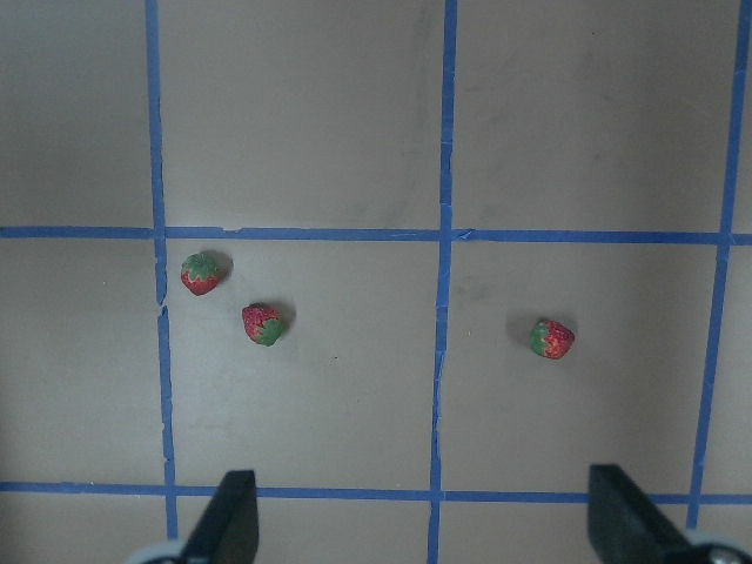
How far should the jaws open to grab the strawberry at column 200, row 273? roughly 32 mm
